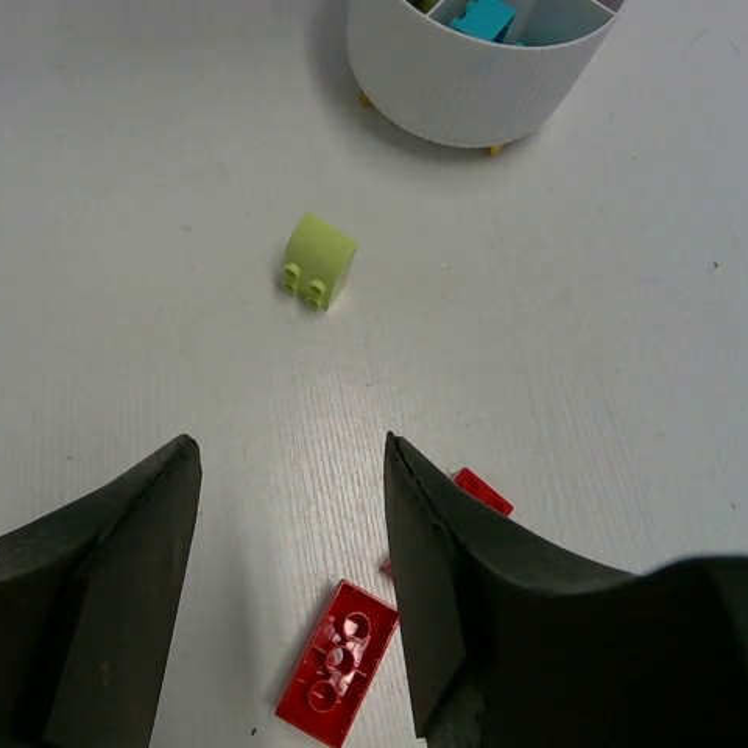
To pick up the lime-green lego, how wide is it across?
~3.5cm
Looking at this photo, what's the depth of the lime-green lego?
~31.0cm
